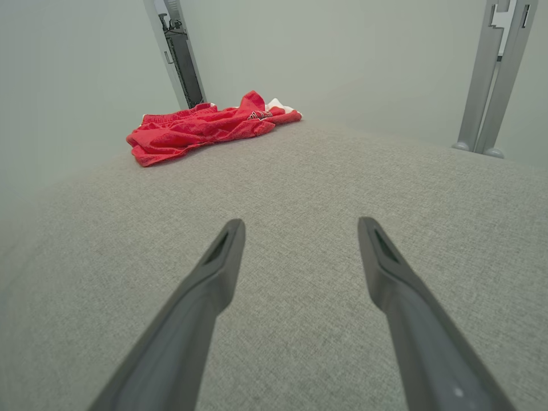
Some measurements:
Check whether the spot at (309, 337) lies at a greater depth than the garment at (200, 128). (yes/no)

No.

